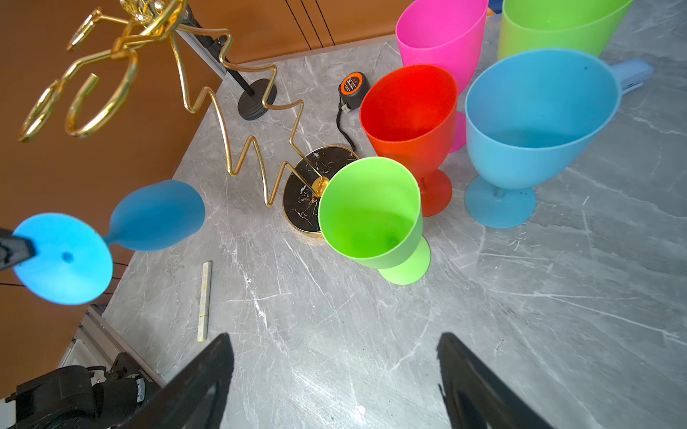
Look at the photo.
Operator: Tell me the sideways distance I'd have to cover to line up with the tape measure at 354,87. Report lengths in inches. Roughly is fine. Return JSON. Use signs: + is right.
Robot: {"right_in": 1}
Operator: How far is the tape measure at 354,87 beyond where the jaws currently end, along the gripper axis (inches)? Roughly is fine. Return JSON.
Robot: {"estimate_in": 17}
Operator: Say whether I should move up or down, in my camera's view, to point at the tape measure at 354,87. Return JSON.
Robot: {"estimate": "up"}
